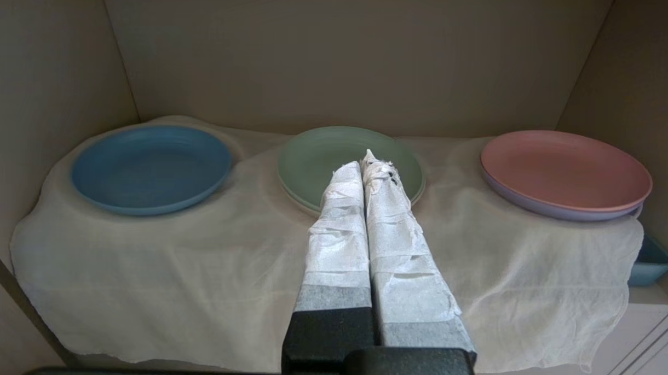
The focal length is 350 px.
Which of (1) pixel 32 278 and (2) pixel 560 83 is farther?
(2) pixel 560 83

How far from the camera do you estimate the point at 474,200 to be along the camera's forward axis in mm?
429

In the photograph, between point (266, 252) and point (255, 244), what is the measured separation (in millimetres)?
16

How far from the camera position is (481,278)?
0.370 meters

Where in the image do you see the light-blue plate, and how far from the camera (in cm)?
(151, 169), 47.7 cm

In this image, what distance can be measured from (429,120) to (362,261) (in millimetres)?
590

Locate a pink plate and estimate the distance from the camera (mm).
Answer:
(565,171), 479 mm

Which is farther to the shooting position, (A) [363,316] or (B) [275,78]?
(B) [275,78]

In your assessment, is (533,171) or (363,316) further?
(533,171)

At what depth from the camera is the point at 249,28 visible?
1.842ft

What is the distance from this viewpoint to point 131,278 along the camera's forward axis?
393mm

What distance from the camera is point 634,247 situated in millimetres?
374

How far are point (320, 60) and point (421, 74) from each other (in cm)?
17.0

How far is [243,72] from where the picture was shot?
605 mm

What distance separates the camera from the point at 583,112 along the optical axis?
0.581m

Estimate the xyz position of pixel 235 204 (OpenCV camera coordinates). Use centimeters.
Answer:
(-12.2, 2.1, 43.5)

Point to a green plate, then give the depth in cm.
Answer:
(326, 157), 49.5 cm

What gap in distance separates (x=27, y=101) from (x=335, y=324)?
0.511 metres

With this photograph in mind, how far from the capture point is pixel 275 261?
0.383 meters

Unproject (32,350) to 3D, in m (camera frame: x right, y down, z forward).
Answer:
(-0.401, 0.218, 0.461)
